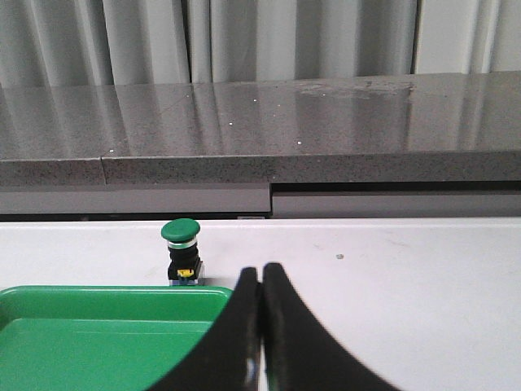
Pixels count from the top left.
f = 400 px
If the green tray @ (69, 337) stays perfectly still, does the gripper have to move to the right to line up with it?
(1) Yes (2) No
2
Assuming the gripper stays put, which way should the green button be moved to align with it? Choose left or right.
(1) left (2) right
2
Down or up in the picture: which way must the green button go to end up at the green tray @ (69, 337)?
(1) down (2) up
1
